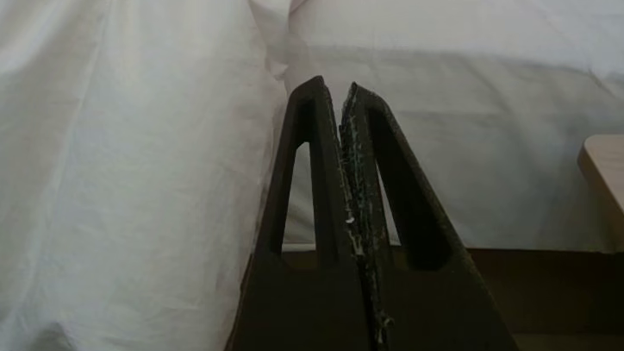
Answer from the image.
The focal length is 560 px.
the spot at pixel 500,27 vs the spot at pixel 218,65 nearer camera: The spot at pixel 218,65.
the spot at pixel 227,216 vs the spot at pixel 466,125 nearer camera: The spot at pixel 227,216.
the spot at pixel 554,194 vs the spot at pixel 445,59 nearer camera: The spot at pixel 445,59.
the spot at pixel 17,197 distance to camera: 40.1 cm.
